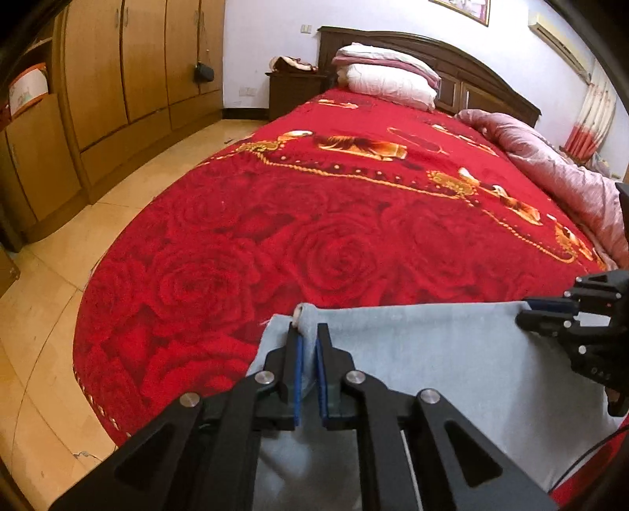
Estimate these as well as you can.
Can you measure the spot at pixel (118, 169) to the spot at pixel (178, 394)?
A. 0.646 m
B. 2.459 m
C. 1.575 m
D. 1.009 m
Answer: C.
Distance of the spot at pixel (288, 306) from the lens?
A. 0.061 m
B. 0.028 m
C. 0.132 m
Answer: C.
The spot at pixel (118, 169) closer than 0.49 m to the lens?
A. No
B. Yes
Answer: A.
